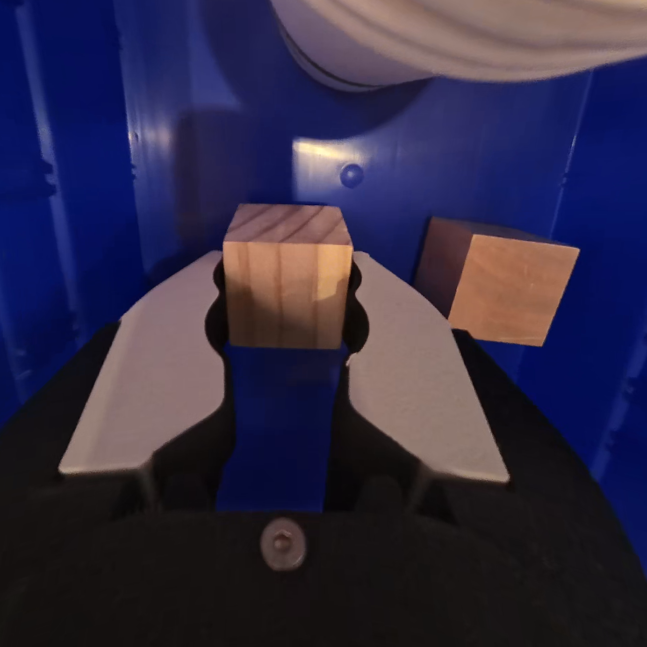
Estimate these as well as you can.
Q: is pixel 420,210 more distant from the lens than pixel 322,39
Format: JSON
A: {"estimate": true}
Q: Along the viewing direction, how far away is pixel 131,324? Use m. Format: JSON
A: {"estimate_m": 0.088}
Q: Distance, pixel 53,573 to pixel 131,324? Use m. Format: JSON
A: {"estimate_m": 0.053}
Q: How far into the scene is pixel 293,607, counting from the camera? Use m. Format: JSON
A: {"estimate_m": 0.048}
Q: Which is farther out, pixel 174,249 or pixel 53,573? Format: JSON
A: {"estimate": "pixel 174,249"}
